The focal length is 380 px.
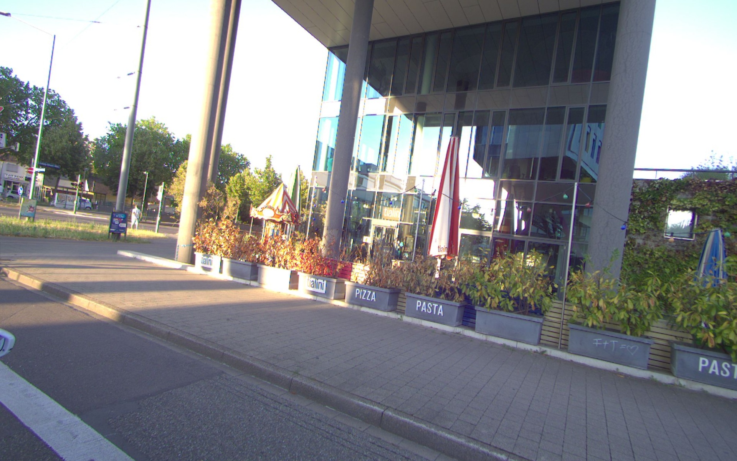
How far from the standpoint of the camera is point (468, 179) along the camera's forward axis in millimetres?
15385

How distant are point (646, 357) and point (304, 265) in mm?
6052

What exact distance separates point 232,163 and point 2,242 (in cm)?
6489

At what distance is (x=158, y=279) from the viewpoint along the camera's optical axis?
8280 millimetres

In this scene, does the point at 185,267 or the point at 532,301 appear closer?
the point at 532,301

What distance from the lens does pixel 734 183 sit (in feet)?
49.3

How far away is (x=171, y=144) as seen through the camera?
70093 millimetres

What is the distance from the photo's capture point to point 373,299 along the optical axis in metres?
7.24

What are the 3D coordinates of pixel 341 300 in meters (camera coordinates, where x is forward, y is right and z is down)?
(7.85, -0.59, 1.20)

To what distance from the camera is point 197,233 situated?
38.2 feet

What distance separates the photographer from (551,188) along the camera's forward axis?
13.8 meters

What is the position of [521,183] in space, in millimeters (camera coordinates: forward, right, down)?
(14327, 5726, -2078)

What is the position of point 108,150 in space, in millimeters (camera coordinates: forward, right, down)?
(60689, -41962, -13974)

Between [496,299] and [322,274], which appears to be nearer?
[496,299]

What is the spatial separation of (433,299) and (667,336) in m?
3.40

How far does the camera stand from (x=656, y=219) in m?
16.3

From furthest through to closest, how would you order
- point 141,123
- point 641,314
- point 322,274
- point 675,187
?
1. point 141,123
2. point 675,187
3. point 322,274
4. point 641,314

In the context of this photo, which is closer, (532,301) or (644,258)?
(532,301)

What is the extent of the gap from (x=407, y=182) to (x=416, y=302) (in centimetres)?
1058

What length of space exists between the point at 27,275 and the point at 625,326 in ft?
33.1

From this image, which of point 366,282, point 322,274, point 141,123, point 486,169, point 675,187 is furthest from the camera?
point 141,123

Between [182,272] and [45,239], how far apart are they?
8.30 m

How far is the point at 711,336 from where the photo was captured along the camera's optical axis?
474 cm
